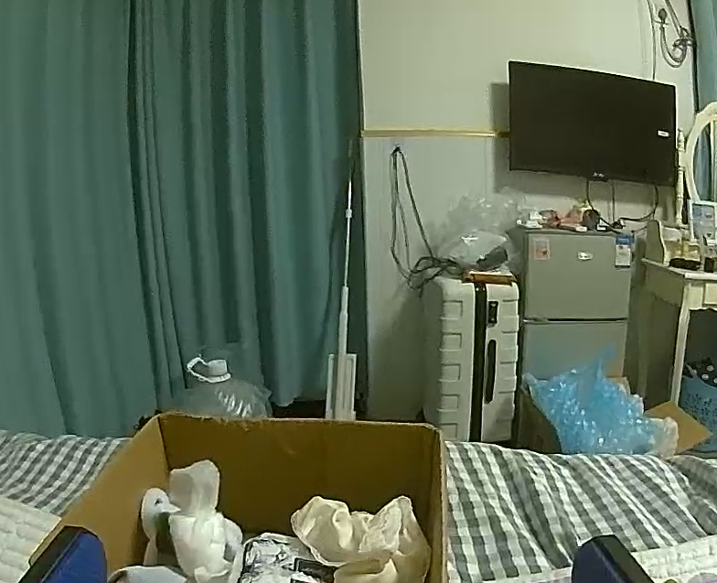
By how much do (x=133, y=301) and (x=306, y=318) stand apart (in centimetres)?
70.6

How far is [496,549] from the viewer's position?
0.402 meters

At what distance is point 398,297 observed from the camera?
2220mm

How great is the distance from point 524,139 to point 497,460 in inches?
69.42

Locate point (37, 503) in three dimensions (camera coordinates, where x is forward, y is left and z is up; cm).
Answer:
(43.8, 30.2, -19.0)

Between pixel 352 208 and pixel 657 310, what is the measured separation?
125.8 centimetres

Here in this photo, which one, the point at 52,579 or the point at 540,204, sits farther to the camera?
the point at 540,204

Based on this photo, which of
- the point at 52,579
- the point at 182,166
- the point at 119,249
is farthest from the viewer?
the point at 182,166

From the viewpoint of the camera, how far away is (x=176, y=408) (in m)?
1.629

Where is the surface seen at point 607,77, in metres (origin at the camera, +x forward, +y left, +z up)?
(1.983, -0.984, 0.880)

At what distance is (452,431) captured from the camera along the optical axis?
6.170 ft

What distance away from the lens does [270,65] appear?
6.939ft

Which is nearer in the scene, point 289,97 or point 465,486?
point 465,486

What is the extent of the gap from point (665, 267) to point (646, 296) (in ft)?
0.530

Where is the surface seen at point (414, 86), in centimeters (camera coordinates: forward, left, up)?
(210.0, -22.0, 80.5)

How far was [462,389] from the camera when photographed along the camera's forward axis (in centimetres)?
184.0

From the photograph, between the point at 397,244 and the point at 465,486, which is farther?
the point at 397,244

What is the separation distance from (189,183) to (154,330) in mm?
621

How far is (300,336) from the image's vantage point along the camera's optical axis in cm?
231.5

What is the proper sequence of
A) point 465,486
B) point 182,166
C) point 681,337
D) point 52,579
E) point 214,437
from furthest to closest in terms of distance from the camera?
point 182,166 → point 681,337 → point 465,486 → point 214,437 → point 52,579

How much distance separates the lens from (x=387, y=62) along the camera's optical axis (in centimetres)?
209.5

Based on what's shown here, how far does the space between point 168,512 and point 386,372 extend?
1.930 meters

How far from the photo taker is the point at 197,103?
214.2 centimetres
